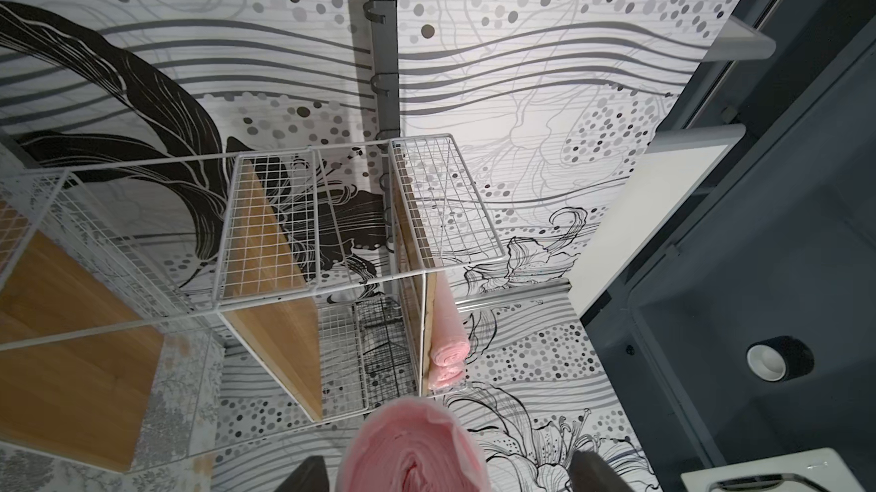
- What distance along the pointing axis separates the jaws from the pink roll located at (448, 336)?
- 10.7 inches
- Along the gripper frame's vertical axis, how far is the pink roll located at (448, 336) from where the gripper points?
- down by 6.1 inches
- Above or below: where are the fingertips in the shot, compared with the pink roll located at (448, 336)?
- below
